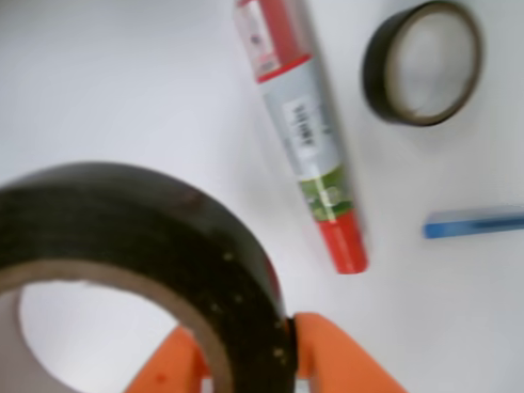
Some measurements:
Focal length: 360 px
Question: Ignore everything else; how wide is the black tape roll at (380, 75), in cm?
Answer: 5.1

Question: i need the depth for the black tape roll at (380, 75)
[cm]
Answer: 14.9

